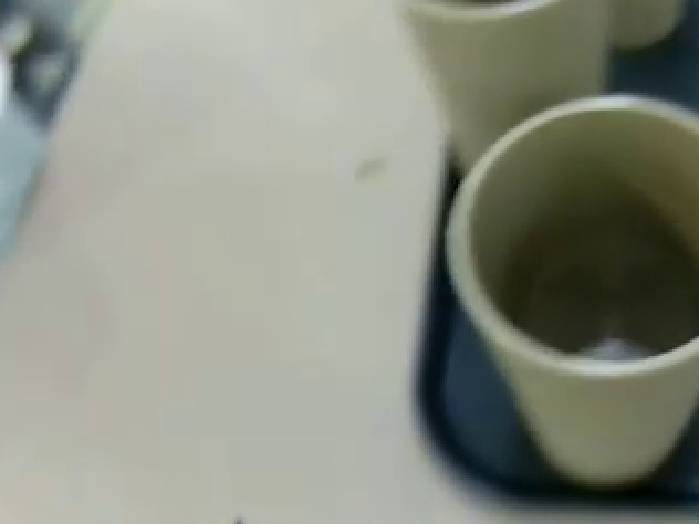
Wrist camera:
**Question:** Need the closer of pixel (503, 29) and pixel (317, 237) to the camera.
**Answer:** pixel (503, 29)

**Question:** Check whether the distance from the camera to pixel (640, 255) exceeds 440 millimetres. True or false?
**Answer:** false

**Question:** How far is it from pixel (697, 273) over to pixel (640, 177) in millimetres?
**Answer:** 49

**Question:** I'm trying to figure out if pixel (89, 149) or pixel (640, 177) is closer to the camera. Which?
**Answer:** pixel (640, 177)

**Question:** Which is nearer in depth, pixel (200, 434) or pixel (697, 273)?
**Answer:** pixel (697, 273)

